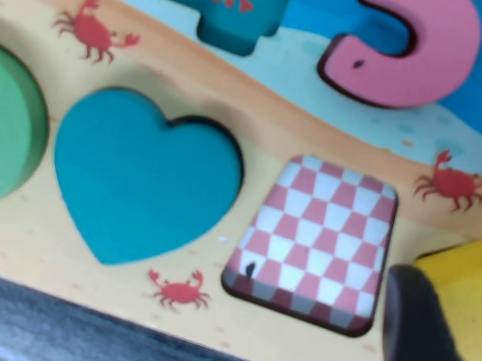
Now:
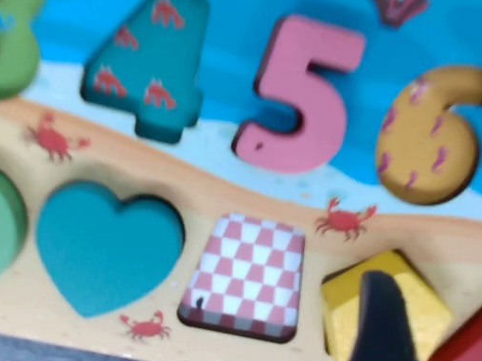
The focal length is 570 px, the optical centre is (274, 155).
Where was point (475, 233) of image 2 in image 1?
out of view
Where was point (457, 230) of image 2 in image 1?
out of view
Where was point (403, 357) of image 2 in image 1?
on the gripper
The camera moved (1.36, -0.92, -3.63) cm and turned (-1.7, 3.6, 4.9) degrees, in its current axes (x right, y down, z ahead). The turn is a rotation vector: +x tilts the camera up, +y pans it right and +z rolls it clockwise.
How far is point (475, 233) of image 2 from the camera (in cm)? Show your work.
In image 1: out of view, so can't triangulate
Depth by eye ≈ 19.4 cm
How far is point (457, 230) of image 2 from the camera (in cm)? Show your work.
In image 1: out of view, so can't triangulate
Depth by eye ≈ 19.3 cm
